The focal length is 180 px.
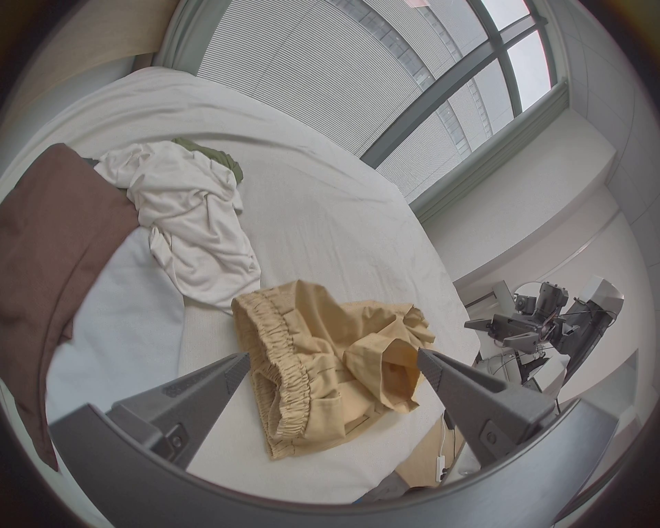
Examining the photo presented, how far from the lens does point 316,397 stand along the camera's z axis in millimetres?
146

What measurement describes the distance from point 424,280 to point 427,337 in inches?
12.80

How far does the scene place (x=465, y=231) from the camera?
1594mm

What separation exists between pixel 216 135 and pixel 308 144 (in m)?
0.44

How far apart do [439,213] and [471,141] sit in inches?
32.93

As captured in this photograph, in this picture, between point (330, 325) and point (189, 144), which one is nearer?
point (330, 325)

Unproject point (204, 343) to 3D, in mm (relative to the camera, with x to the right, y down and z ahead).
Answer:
(-143, 90, 166)

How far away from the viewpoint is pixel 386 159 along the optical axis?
1.32 meters

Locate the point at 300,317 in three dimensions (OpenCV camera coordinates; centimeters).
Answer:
(-3.1, 5.7, 18.4)

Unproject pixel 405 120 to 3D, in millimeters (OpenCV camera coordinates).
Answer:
(565, -1078, 1050)

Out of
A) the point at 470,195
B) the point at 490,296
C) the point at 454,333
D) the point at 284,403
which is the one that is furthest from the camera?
the point at 490,296

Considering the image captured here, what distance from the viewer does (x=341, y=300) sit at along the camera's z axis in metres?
0.34

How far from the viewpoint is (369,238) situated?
543 millimetres

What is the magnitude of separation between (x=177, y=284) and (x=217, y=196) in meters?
0.14

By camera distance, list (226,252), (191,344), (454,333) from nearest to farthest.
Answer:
(191,344)
(226,252)
(454,333)

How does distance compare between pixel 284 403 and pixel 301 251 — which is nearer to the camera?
pixel 284 403

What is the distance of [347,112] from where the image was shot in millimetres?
1004

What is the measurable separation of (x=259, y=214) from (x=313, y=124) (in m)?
1.11

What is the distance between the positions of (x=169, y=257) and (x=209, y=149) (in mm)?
253

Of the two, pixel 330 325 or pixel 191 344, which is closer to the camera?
pixel 191 344

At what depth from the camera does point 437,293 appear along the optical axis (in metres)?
0.70

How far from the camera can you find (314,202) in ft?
1.49

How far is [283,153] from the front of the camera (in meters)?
0.50
